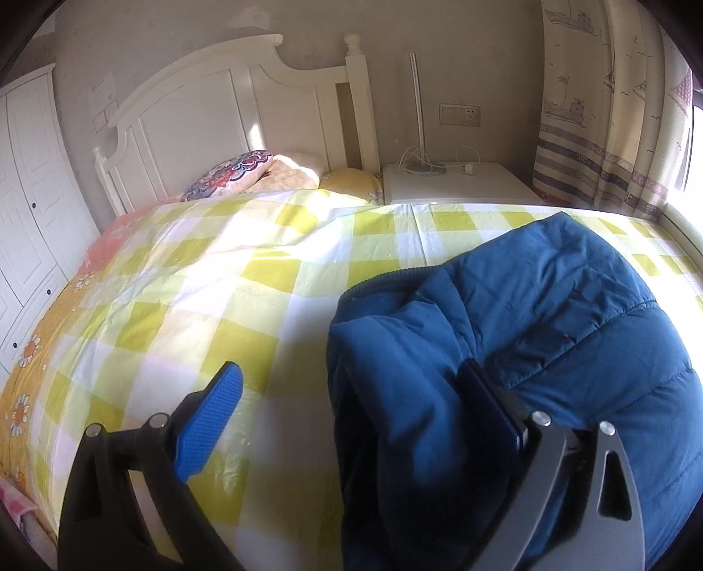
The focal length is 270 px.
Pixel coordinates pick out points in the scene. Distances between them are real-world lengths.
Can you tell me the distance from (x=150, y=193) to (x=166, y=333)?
137.7 centimetres

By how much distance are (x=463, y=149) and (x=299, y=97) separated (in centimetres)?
67.6

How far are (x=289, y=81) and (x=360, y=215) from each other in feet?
2.63

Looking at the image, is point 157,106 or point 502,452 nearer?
point 502,452

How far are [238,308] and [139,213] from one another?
4.426 feet

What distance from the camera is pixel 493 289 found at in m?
0.17

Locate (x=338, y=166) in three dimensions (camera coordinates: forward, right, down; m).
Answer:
(1.005, -0.050, -0.487)

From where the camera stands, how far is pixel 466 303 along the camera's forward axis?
0.538ft

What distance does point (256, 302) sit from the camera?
0.26m

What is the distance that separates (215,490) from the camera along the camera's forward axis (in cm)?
13.5

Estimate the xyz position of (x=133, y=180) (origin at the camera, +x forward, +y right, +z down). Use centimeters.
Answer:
(103.6, -118.2, -58.8)

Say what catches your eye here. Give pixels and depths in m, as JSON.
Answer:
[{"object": "checked bedsheet", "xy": [211, 281], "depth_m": 0.252}, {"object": "nightstand", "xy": [457, 185], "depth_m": 0.786}, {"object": "white headboard", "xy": [229, 101], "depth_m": 0.816}, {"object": "blue padded jacket", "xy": [527, 333], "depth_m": 0.147}]

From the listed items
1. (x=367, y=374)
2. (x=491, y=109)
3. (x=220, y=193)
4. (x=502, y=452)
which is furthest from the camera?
(x=491, y=109)

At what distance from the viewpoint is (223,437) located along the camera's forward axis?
0.545ft

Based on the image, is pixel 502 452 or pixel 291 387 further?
pixel 291 387

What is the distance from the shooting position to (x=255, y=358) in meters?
0.22

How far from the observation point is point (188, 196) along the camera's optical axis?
76.4 cm

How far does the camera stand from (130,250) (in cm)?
33.0
